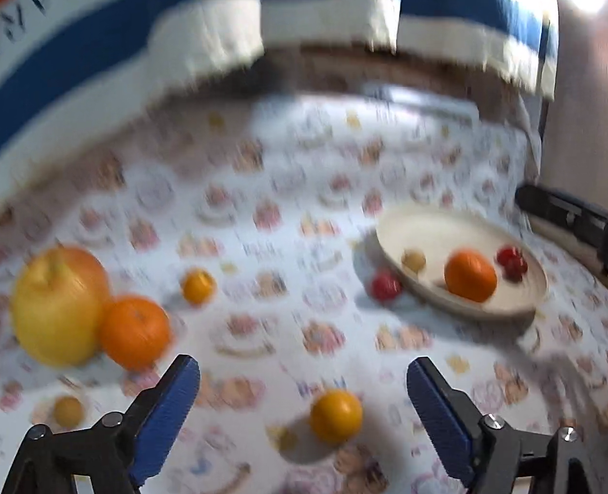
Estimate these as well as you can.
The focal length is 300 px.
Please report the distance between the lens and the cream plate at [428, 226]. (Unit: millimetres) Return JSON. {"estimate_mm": 337}
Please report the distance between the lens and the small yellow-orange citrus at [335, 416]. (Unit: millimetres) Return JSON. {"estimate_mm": 128}
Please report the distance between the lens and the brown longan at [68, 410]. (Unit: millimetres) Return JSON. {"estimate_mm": 117}
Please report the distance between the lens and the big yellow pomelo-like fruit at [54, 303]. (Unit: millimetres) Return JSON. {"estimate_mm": 131}
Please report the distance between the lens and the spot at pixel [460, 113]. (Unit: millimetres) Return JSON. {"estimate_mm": 310}
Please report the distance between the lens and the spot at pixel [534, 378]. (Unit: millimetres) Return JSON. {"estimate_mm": 162}
